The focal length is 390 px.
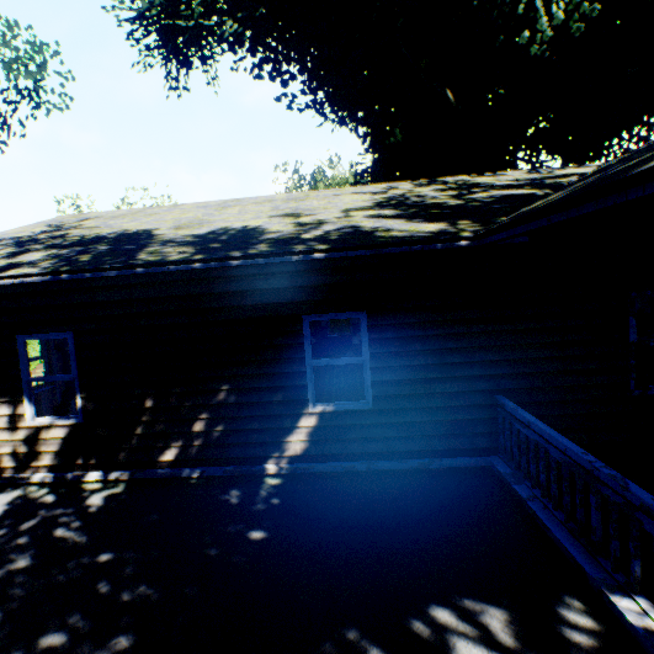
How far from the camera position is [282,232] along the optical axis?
618 cm

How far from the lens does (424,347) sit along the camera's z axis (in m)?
6.42

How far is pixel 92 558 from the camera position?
479 centimetres

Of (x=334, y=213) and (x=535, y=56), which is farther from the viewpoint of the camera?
(x=535, y=56)

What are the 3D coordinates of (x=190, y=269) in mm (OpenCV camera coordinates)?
(-1840, -779, 5174)

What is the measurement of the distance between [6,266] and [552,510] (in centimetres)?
813

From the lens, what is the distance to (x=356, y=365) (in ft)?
49.3

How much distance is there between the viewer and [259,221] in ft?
24.2

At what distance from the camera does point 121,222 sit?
9.00 m

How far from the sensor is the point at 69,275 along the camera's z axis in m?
5.23

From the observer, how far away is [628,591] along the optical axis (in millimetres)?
3663

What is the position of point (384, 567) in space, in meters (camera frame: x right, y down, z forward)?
(0.62, 2.62, 4.43)

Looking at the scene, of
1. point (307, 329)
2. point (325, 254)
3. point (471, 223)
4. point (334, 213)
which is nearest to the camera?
point (325, 254)

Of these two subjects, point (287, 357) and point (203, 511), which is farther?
point (287, 357)

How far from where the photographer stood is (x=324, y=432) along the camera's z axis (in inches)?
260

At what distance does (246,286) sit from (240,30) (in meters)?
12.7

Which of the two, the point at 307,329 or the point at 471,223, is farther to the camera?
the point at 307,329

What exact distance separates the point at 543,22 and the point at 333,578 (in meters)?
13.8

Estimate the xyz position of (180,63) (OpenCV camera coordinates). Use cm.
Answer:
(-599, -1075, 1546)

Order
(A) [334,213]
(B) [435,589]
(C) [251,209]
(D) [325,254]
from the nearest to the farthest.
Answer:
(B) [435,589] → (D) [325,254] → (A) [334,213] → (C) [251,209]

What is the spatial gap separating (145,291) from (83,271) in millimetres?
1329

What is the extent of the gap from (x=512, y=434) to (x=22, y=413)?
319 inches

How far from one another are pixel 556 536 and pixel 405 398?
102 inches
